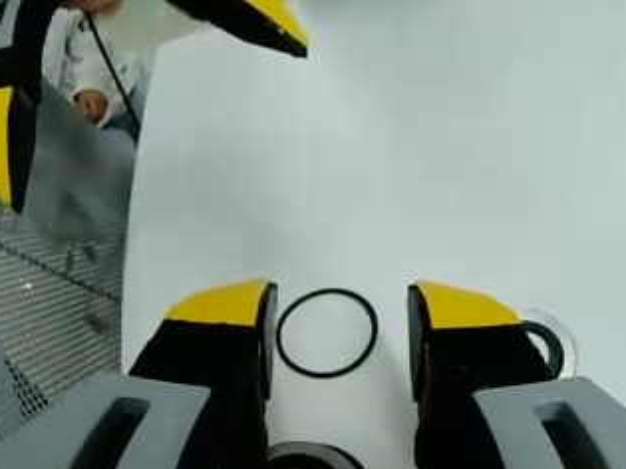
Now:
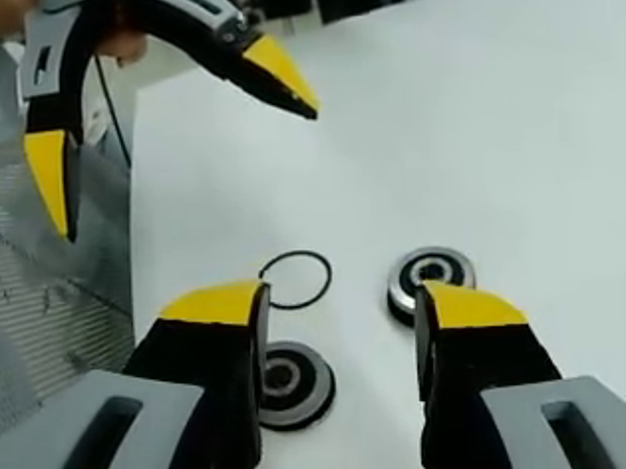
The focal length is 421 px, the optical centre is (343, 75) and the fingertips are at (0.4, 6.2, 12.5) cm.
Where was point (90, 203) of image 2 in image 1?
[88, 192]
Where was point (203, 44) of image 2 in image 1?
out of view
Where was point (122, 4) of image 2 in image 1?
out of view
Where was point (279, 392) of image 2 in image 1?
out of view
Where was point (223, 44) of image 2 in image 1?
out of view
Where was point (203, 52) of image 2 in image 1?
out of view
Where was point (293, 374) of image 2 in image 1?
out of view
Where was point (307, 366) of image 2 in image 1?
out of view
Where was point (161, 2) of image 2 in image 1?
out of view
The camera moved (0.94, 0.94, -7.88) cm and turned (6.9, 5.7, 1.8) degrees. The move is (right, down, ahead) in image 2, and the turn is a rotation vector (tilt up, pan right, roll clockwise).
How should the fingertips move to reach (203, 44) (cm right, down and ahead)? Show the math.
Same point in image 1: out of view, so can't triangulate
Estimated depth ≈ 21.6 cm
Right of the camera ≈ -7.5 cm
Down from the camera ≈ -1.7 cm
From the fingertips = (right, down, depth) - fingertips = (-7.5, -1.7, 21.6) - (0.4, 6.2, 12.5) = (-7.9, -7.9, 9.1) cm
Between the fingers? no
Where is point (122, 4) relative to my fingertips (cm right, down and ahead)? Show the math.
Same point in image 1: out of view, so can't triangulate
Estimated depth ≈ 22.3 cm
Right of the camera ≈ -13.1 cm
Down from the camera ≈ -4.2 cm
From the fingertips = (right, down, depth) - fingertips = (-13.1, -4.2, 22.3) - (0.4, 6.2, 12.5) = (-13.5, -10.4, 9.8) cm
Between the fingers? no
